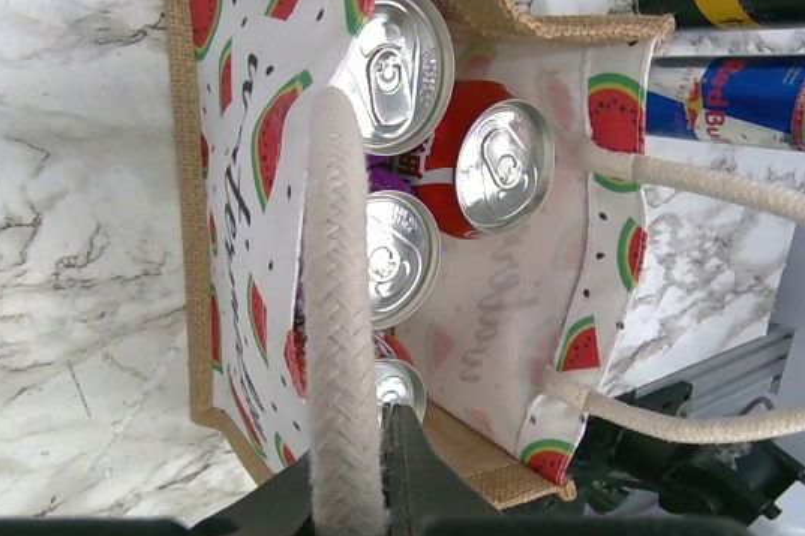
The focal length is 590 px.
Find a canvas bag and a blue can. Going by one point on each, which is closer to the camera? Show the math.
Canvas bag: pixel (240, 222), depth: about 22.1 cm
Blue can: pixel (769, 102), depth: about 33.2 cm
Comparison: 22.1 < 33.2
Closer to the camera: canvas bag
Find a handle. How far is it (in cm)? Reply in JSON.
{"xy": [796, 207], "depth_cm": 19.8}
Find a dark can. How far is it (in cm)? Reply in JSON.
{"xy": [703, 2], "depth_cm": 35.4}
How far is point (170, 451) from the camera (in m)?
0.326
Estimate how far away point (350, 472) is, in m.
0.072
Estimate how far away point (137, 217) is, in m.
0.274
